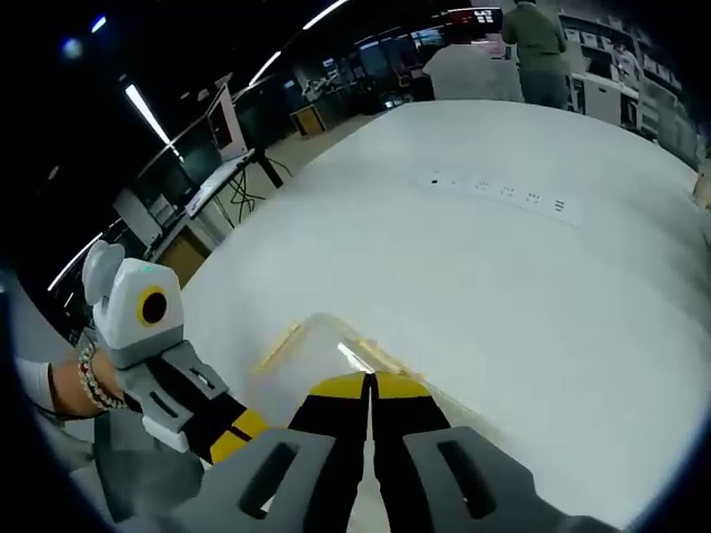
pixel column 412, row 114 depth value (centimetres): 70.7
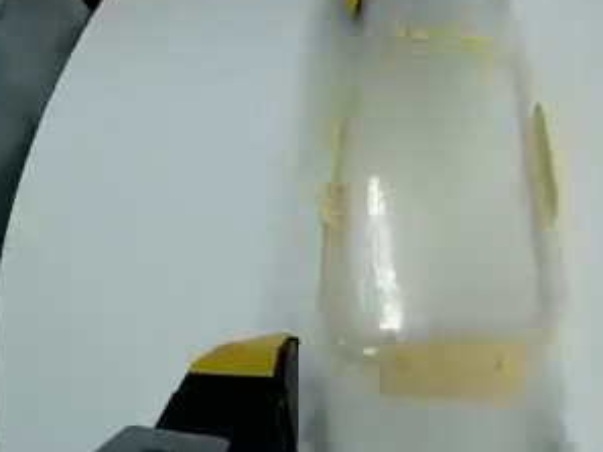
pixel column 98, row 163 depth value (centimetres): 24.0
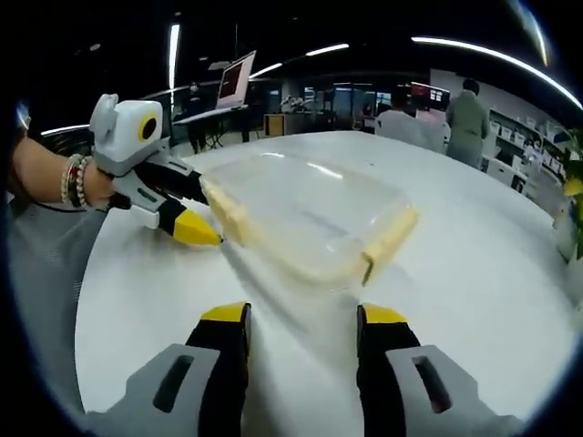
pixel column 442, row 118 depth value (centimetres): 210.5
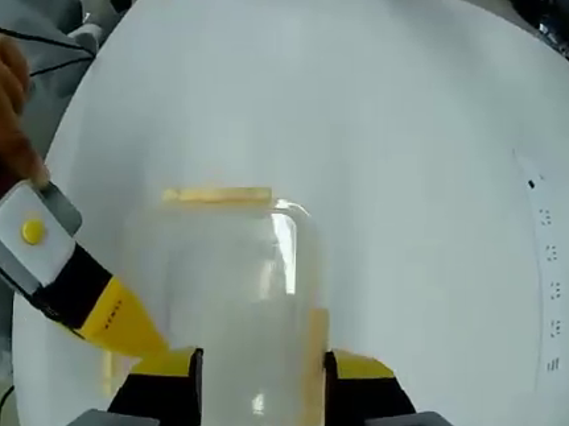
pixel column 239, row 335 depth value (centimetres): 18.4
